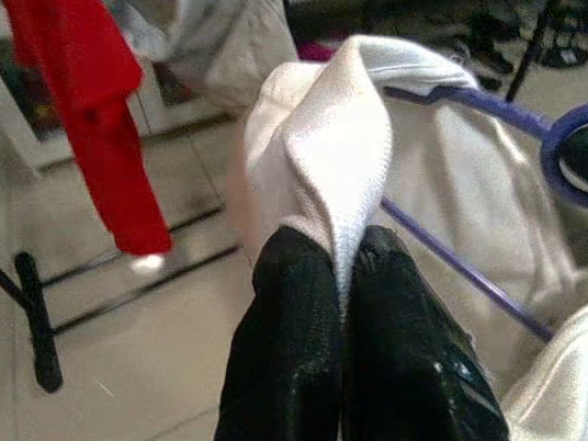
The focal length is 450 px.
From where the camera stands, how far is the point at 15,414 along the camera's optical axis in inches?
33.40

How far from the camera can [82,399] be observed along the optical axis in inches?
33.72

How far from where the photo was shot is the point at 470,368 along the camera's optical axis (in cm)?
5.9

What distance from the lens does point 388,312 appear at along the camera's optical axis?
0.062 metres

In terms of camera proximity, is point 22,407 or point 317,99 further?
point 22,407

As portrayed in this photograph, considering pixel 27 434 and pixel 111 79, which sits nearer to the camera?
pixel 111 79

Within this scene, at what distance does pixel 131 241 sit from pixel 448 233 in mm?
815

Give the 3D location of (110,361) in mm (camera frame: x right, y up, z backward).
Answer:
(-367, -282, -894)

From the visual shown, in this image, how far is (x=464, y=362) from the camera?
0.059 m

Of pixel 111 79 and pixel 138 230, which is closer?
pixel 111 79

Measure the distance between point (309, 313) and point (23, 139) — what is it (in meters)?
1.293

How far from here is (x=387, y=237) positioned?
0.075 metres

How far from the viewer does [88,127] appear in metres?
0.690

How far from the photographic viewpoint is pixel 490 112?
6.61 inches

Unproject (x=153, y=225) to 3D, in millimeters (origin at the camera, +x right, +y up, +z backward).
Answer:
(-282, -11, -891)

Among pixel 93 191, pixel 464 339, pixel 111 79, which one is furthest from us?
pixel 93 191

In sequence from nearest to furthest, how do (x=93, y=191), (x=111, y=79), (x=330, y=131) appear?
(x=330, y=131)
(x=111, y=79)
(x=93, y=191)

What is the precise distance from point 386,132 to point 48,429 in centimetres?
96.4

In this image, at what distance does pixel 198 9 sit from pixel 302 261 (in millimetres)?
640

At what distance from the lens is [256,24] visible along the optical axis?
0.661 m

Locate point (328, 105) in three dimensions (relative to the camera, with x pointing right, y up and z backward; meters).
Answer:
(0.008, 0.026, -0.099)

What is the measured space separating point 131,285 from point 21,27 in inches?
21.90
